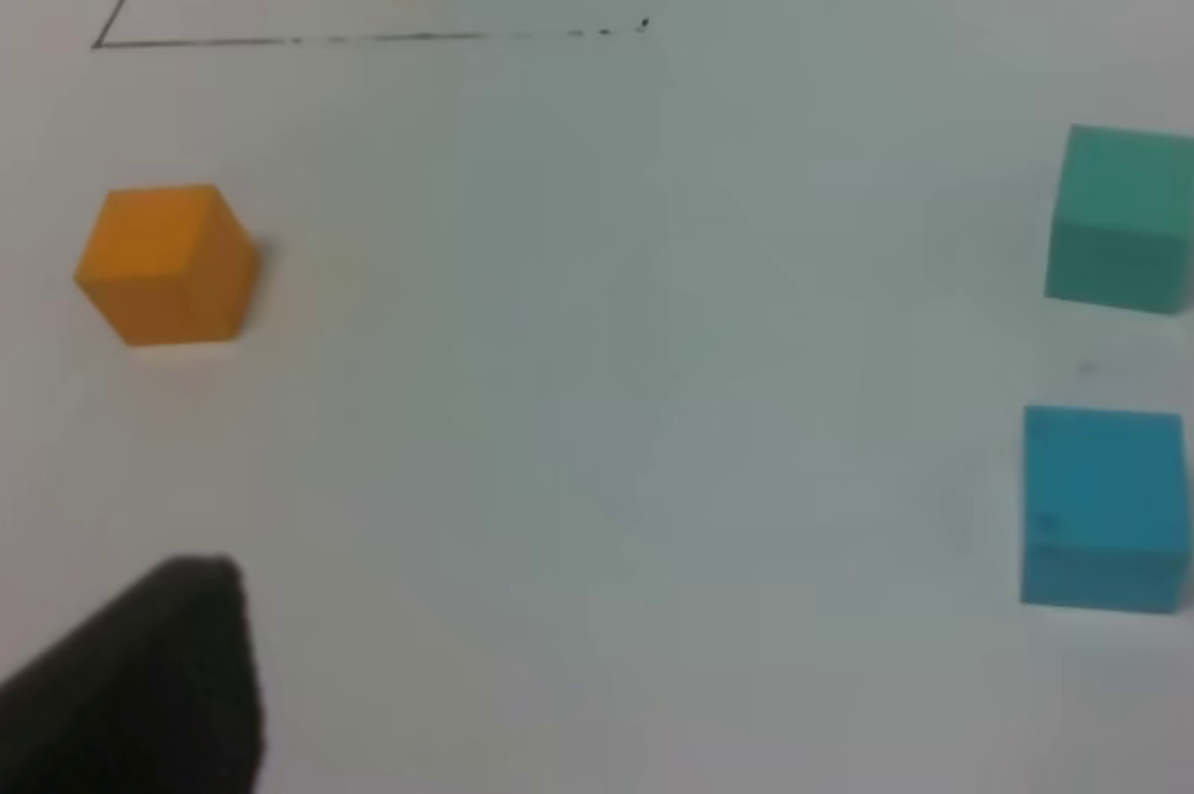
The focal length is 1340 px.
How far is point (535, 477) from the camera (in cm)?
40.2
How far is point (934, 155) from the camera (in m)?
0.46
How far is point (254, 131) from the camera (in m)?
0.52
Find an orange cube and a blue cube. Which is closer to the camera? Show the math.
Orange cube: pixel (168, 267), depth ≈ 42.7 cm
Blue cube: pixel (1104, 508), depth ≈ 33.5 cm
Depths: 33.5 < 42.7
Closer: blue cube
